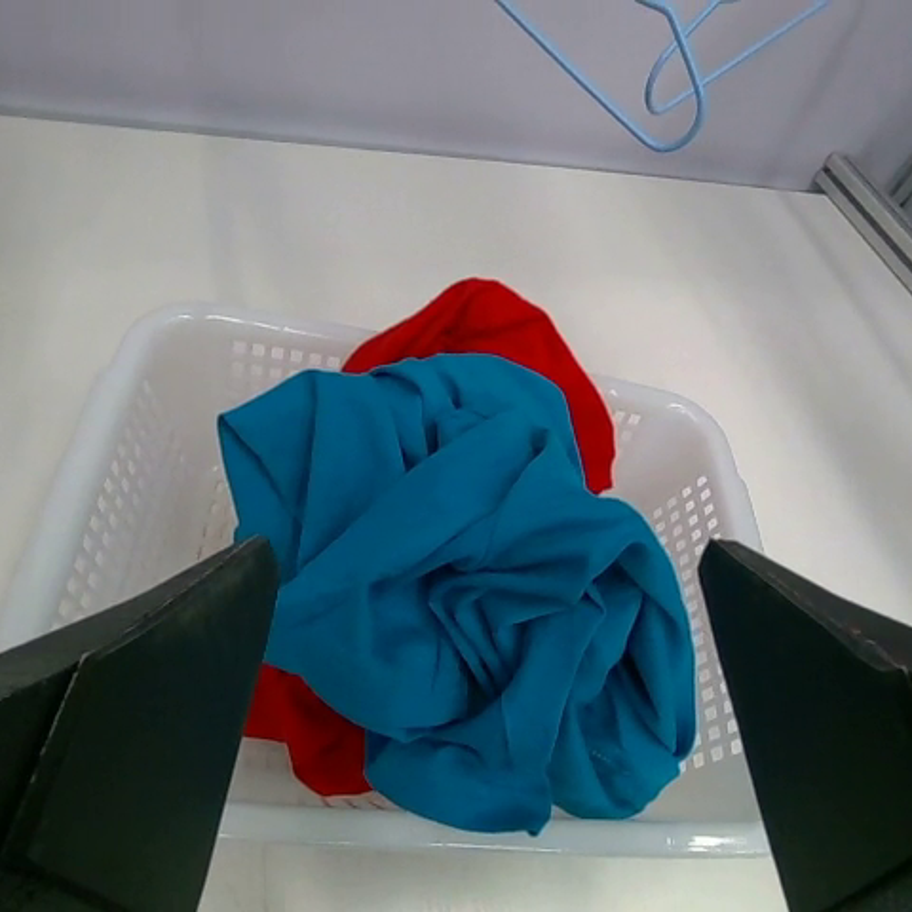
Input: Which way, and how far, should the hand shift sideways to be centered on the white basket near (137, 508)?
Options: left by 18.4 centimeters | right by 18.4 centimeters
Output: left by 18.4 centimeters
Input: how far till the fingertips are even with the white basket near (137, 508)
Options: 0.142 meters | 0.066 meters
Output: 0.142 meters
